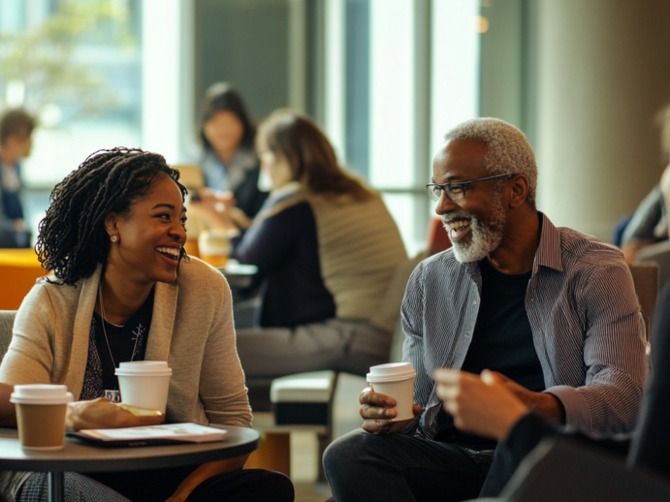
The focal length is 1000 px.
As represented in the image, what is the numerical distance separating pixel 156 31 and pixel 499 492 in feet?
21.7

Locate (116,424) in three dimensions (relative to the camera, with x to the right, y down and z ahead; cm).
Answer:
(-42, 34, 192)

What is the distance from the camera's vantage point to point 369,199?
443 cm

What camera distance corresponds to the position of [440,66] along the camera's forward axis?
27.8 feet

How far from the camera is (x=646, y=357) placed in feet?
7.39

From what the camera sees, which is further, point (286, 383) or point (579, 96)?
point (579, 96)

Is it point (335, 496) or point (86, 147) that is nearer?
point (335, 496)

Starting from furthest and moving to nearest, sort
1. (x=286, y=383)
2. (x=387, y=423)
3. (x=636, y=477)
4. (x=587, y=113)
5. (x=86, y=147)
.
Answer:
(x=86, y=147)
(x=587, y=113)
(x=286, y=383)
(x=387, y=423)
(x=636, y=477)

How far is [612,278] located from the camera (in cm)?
228

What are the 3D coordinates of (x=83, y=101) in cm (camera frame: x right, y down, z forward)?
(-197, -118, 775)

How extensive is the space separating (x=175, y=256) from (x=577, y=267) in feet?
3.10

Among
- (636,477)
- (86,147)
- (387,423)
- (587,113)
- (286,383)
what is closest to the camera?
(636,477)

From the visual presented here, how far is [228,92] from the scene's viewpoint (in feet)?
19.0

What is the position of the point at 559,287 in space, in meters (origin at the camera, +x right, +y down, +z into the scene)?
(0.52, 0.08, 2.31)

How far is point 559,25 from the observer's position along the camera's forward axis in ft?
21.3

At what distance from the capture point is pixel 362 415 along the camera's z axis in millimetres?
2199

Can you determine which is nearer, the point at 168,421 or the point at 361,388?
the point at 168,421

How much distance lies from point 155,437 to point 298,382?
216 cm

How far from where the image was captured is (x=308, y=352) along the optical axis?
13.9 ft

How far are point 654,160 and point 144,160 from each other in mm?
4575

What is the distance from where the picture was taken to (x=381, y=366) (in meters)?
2.11

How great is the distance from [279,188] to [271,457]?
1416 millimetres

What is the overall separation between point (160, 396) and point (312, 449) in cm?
282
